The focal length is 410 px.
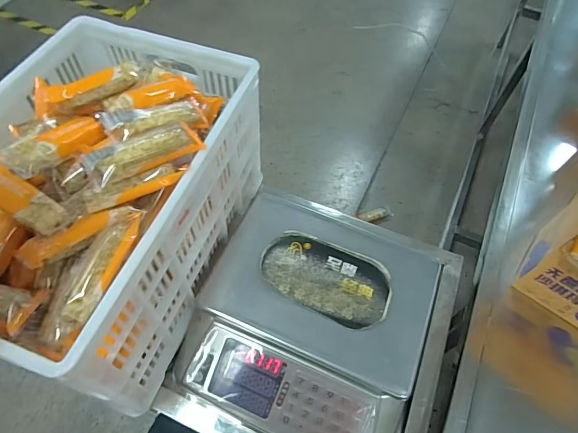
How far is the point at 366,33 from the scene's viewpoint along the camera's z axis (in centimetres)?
194.1

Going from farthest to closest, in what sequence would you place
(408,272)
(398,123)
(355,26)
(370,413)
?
(355,26)
(398,123)
(408,272)
(370,413)

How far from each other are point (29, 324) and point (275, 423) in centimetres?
34.5

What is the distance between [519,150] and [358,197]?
2.190ft

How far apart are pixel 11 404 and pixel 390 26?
2126 millimetres

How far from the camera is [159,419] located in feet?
1.988

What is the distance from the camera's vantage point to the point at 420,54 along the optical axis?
6.290 feet

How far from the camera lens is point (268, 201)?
685 mm

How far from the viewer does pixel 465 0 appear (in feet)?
6.925

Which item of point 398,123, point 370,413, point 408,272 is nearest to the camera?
point 370,413

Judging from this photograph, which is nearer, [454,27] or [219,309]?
[219,309]

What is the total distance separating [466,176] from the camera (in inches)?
51.15

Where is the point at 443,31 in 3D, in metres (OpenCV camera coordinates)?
(0.753, -0.901, 2.001)

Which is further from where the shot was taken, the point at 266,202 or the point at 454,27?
the point at 454,27

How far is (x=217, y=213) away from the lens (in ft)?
2.007

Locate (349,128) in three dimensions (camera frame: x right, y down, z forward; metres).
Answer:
(0.244, -0.356, 1.647)

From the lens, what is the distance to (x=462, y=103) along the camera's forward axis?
1.680 meters

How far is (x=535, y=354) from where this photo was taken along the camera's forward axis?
0.683 meters

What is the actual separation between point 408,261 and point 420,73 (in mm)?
1416

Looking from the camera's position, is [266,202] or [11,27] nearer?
[266,202]

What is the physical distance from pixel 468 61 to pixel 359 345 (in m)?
1.722

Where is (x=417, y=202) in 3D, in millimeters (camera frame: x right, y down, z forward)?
(447, -48, 1427)

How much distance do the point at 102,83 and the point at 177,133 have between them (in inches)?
5.03
